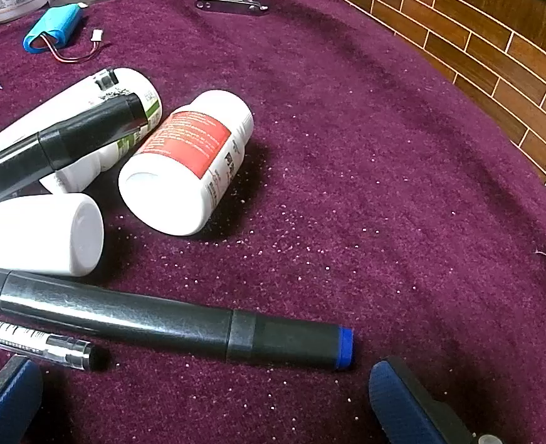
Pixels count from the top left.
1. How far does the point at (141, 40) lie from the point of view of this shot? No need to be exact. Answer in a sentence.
The camera is separated from the point at (141, 40) by 10in.
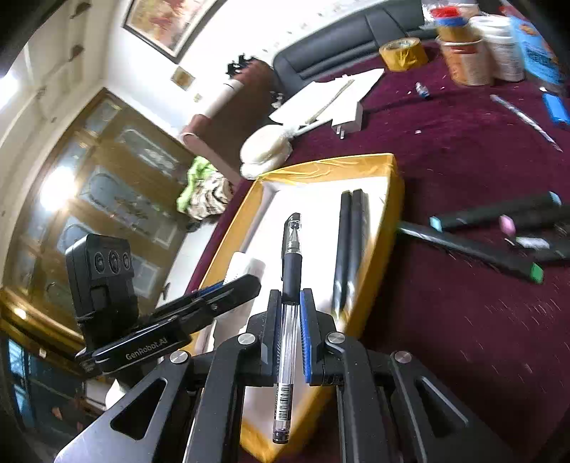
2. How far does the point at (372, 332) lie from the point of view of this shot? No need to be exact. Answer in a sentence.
The camera is separated from the point at (372, 332) by 6in.
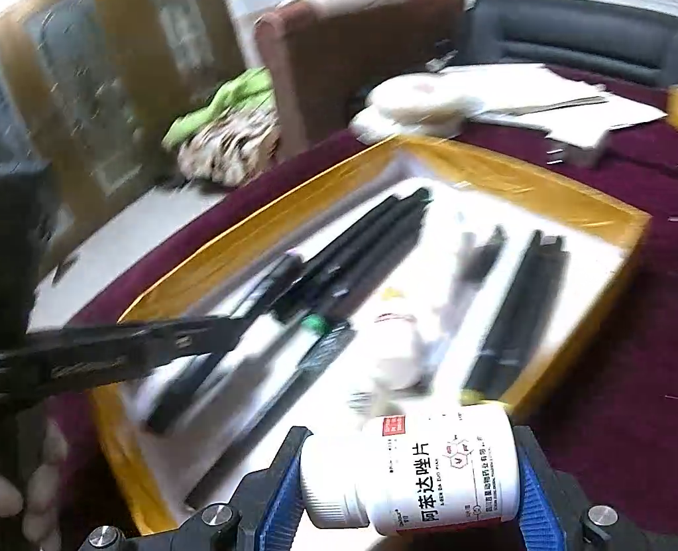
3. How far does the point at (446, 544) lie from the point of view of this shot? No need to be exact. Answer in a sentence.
The camera is separated from the point at (446, 544) by 5in.
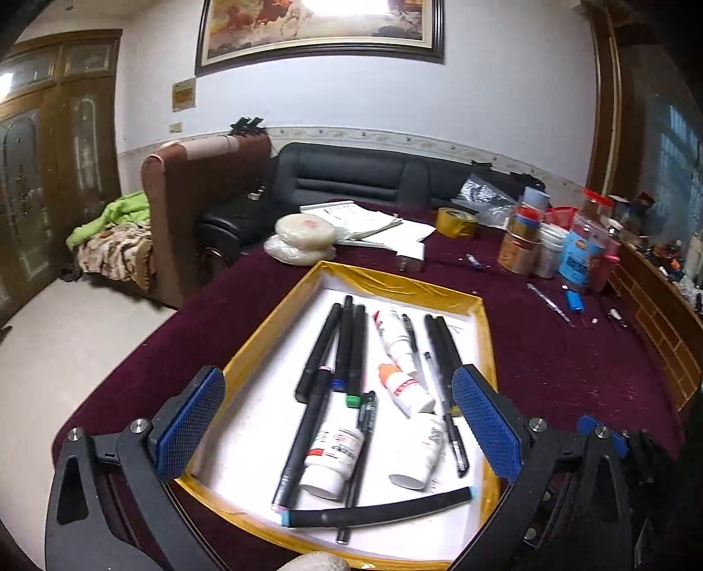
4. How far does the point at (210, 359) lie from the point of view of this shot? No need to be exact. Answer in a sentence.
The camera is separated from the point at (210, 359) by 10in.
